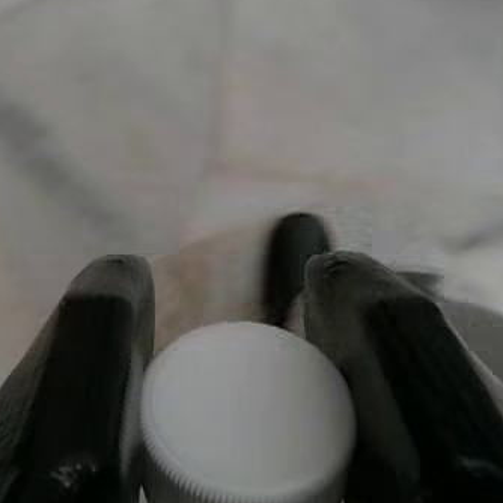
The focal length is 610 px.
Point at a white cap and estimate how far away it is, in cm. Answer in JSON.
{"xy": [247, 410], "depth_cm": 7.4}
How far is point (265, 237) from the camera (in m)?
0.644
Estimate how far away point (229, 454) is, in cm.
7.0
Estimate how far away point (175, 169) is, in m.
0.652
